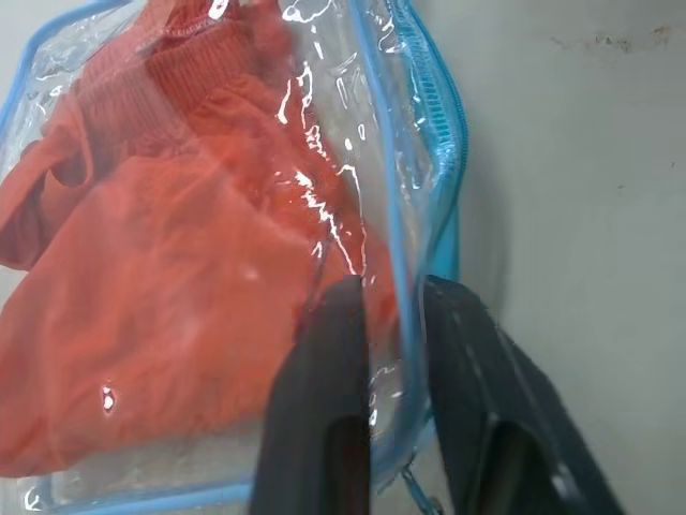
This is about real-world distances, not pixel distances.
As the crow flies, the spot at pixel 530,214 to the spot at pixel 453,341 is 0.108 m.
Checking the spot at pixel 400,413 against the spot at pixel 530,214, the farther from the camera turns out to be the spot at pixel 530,214.
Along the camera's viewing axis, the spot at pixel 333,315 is 0.072 m out.
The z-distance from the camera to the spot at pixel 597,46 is 0.178 m.
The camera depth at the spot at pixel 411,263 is 0.095 m.
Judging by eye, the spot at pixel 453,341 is 0.071 m from the camera.
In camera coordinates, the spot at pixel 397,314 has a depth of 0.094 m.
